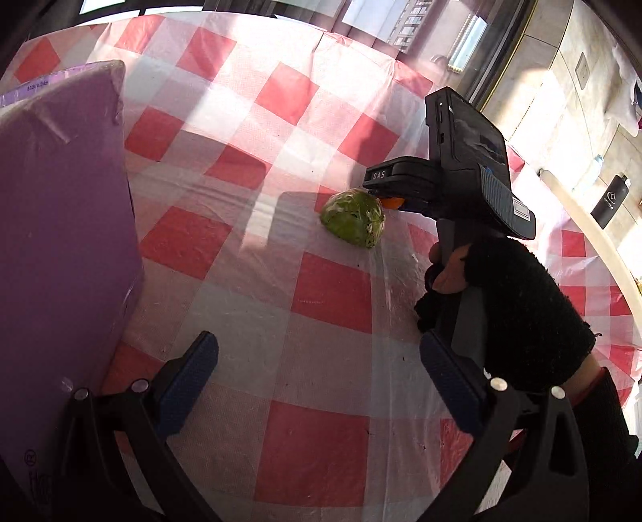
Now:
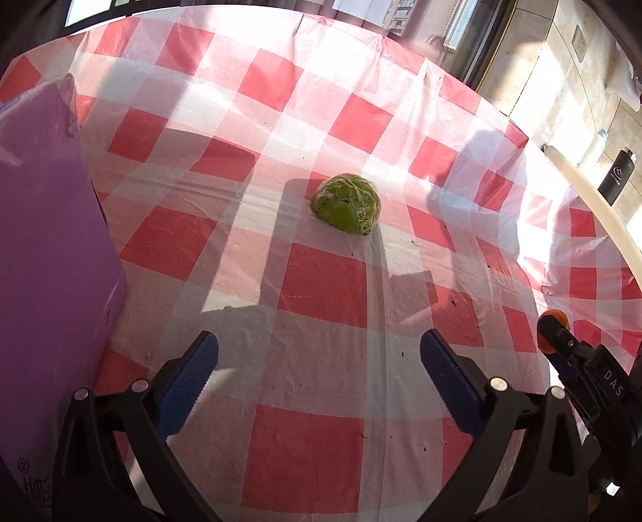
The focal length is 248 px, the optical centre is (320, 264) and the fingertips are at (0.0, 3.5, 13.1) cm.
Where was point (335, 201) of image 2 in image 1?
[345, 215]
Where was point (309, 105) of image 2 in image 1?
[322, 121]
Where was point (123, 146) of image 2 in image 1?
[138, 144]
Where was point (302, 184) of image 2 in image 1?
[311, 196]
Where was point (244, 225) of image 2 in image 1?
[258, 231]
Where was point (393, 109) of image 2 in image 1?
[400, 130]
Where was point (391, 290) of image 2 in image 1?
[393, 300]
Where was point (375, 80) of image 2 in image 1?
[385, 102]
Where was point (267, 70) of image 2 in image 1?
[285, 84]
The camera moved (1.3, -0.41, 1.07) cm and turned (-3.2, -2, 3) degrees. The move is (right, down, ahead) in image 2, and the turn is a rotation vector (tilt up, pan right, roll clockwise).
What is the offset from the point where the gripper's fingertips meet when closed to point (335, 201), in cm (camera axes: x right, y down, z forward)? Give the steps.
Same point in image 1: (345, 215)
Lens distortion: small
Corrected for the turn = (345, 215) rotated by (3.2, 2, -3) degrees = (351, 199)
Shift in x = 351 - 335 = 16 px
Pixels from centre = 351 - 320 = 31 px
Depth = (focal length × move right - pixels from centre × move ahead) / shift = (248 × 1.3 - 31 × 1.07) / 16 = (322.4 - 33.17) / 16 = 289.23 / 16 = 18.1 cm
Right of the camera = (x - centre x) × depth / focal length = (335 - 320) × 18.1 / 248 = 1.1 cm
Down from the camera = (y - centre y) × depth / focal length = (201 - 264) × 18.1 / 248 = -4.6 cm
Offset = (right, down, depth) - fingertips = (1.1, -4.6, 18.1) - (0.0, 3.5, 13.1) = (1.1, -8.1, 5.0) cm
Between the fingers? no
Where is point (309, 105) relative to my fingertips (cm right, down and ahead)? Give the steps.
Same point in image 1: (322, 121)
Lens distortion: significant, but it mostly cancels in the depth
Corrected for the turn = (322, 121) rotated by (3.2, 2, -3) degrees = (323, 102)
Shift in x = 323 - 309 = 14 px
Pixels from centre = 323 - 320 = 3 px
Depth = (focal length × move right - pixels from centre × move ahead) / shift = (248 × 1.3 - 3 × 1.07) / 14 = (322.4 - 3.21) / 14 = 319.19 / 14 = 22.8 cm
Right of the camera ≈ -1.1 cm
Down from the camera ≈ -17.1 cm
Offset = (right, down, depth) - fingertips = (-1.1, -17.1, 22.8) - (0.0, 3.5, 13.1) = (-1.1, -20.6, 9.7) cm
Between the fingers? no
